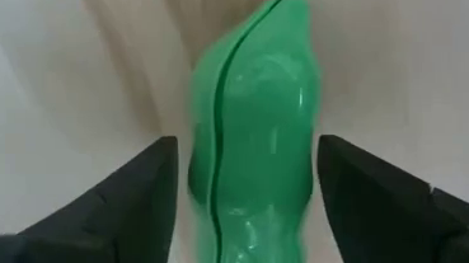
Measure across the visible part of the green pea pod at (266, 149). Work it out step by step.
True size ≈ 2.8 cm
Opposite edges: (193, 148), (312, 151)
Size in the image = √((312 - 193)² + (151 - 148)²) = 119 px
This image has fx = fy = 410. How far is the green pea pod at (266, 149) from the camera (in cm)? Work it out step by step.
Depth = focal length · true size / size in the image = 410 · 2.8 / 119 = 9.6 cm
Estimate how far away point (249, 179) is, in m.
0.10
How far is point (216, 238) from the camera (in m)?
0.10
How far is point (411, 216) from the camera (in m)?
0.07
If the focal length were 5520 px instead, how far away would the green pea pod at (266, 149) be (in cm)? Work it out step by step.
Depth = focal length · true size / size in the image = 5520 · 2.8 / 119 = 129.9 cm
